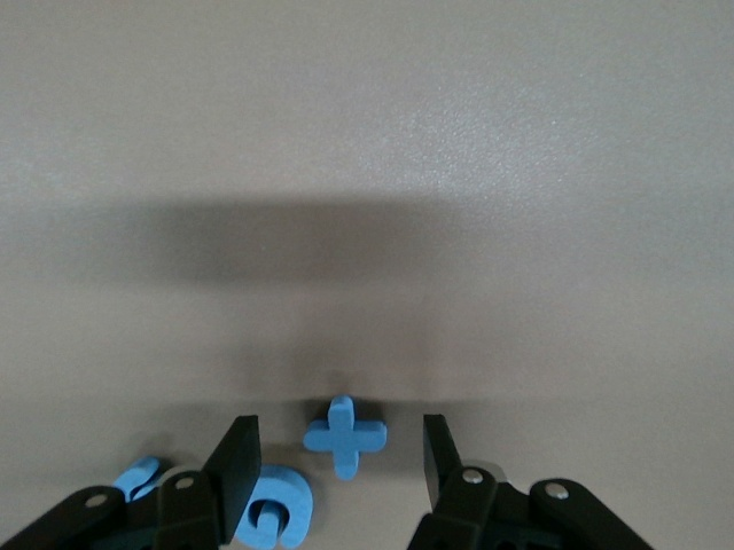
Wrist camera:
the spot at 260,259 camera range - 15.5 centimeters.
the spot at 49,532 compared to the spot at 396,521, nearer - The spot at 49,532.
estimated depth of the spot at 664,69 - 14.0 centimeters.
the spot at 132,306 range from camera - 16.0 centimeters.
